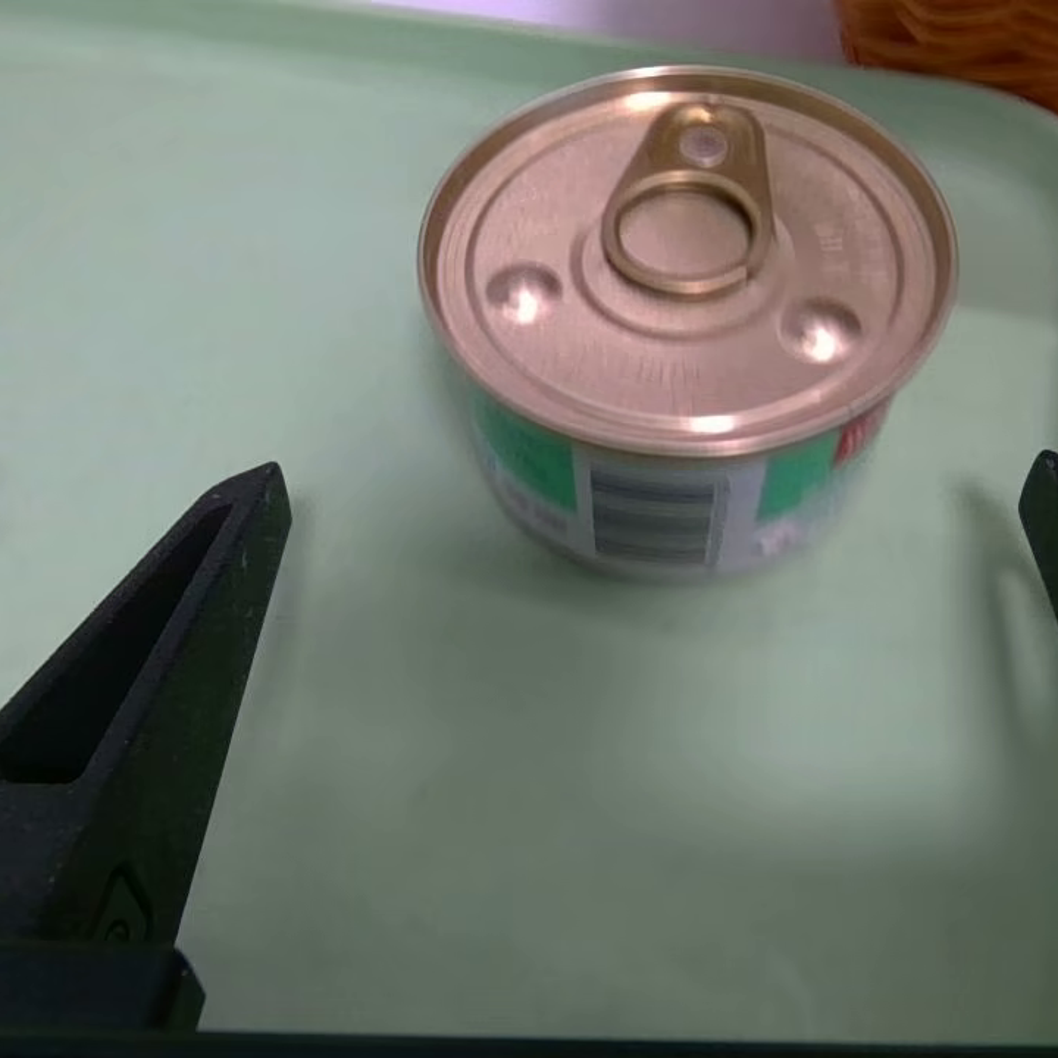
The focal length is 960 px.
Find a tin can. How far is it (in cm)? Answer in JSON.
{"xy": [686, 269], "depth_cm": 11.9}
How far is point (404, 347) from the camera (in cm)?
17.8
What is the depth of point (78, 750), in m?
0.087
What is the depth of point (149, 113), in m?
0.211
